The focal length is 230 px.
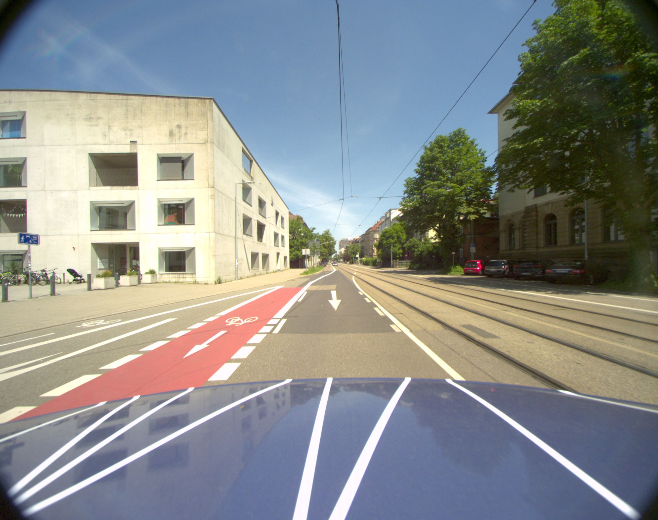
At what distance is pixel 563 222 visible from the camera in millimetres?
19368

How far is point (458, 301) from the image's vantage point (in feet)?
32.3

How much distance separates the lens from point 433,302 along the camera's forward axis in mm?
9752

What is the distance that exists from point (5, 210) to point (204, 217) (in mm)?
15703

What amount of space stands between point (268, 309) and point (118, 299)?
318 inches

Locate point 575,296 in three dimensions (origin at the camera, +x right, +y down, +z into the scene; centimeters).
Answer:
(1133, 157, 1068)

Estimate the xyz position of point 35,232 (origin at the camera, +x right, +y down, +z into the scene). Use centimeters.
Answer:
(-2160, -217, 1694)

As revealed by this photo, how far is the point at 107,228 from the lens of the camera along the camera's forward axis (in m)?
18.3

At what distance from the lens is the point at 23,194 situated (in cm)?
1689

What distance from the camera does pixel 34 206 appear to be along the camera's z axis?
16910mm

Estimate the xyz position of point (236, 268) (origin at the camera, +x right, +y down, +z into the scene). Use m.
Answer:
(-8.14, 0.52, 20.03)

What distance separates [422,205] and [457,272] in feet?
29.4

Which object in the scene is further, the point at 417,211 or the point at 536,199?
the point at 417,211

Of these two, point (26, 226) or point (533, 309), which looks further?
point (26, 226)

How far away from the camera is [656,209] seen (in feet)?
32.1

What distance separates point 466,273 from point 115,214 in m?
31.8

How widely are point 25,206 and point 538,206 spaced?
144 ft

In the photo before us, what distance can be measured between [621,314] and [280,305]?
1103 cm

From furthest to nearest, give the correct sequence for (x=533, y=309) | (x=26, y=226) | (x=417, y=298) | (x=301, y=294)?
(x=26, y=226) → (x=301, y=294) → (x=417, y=298) → (x=533, y=309)

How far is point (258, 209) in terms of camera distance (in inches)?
1061

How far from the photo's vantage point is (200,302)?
10.8 metres

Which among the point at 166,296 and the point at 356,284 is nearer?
the point at 166,296

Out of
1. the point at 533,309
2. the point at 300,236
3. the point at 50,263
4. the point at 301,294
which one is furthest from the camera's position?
the point at 300,236
